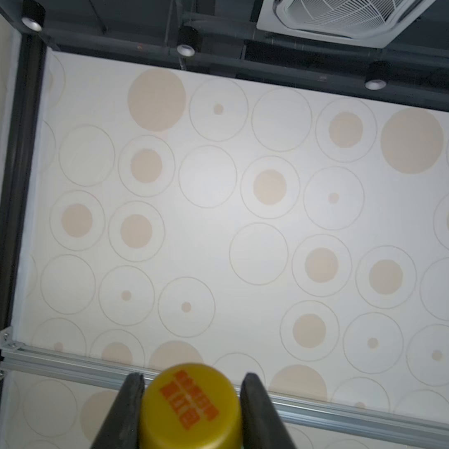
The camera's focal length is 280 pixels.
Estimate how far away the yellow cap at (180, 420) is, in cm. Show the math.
True span: about 2.7 cm
Endpoints: (140, 420), (240, 420)
Span in pixels = 240 - 140 = 100 px
Distance = focal length * true span / span in pixels = 280 * 2.7 / 100 = 7.6 cm
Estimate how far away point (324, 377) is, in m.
0.497
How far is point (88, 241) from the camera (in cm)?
50.6
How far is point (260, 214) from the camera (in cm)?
49.0
